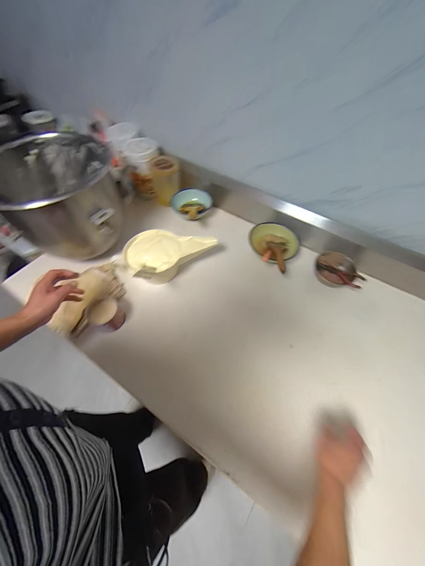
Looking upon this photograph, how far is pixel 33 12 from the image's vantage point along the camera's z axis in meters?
0.765

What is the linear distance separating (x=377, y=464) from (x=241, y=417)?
340 millimetres

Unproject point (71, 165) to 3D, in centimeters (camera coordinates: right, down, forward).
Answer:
(-47.6, -39.7, 72.1)

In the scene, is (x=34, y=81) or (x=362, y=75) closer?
(x=362, y=75)

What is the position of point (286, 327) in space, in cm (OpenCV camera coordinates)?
(22.8, 13.8, 65.8)

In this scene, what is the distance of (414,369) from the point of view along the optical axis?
0.590 meters

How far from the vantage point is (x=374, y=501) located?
47.3 cm

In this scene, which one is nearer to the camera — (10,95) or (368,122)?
(368,122)

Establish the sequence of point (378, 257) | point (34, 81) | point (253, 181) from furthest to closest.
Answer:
point (34, 81) → point (253, 181) → point (378, 257)

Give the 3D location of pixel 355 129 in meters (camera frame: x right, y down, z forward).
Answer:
(0.358, -0.384, 0.533)

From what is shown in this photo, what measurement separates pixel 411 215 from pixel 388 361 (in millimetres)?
423

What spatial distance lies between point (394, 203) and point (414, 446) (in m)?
0.633

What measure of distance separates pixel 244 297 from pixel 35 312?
1.790 ft

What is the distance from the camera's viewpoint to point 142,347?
25.18 inches

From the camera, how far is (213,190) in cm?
89.6

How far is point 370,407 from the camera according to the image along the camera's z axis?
56.2 cm

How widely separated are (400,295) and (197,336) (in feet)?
2.173

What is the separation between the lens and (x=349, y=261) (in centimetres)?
70.5

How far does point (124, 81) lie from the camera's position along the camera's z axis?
0.729 metres

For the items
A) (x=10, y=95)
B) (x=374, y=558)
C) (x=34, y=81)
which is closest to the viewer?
(x=374, y=558)

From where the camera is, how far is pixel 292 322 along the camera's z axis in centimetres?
66.3

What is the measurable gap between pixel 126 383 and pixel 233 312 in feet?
1.207

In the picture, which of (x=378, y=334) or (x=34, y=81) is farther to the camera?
(x=34, y=81)
